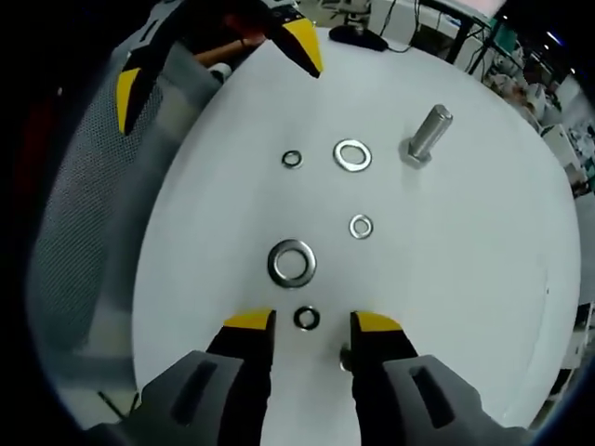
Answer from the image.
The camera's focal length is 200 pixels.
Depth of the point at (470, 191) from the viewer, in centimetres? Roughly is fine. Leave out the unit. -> 16
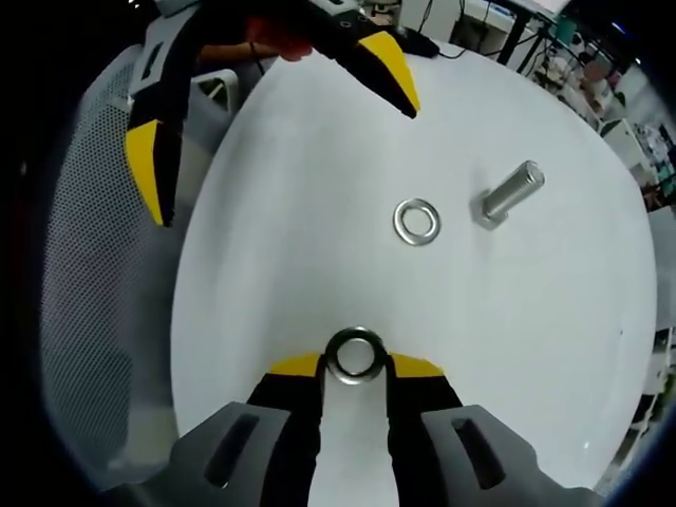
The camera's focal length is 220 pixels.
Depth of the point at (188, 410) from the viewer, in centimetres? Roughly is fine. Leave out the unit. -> 12
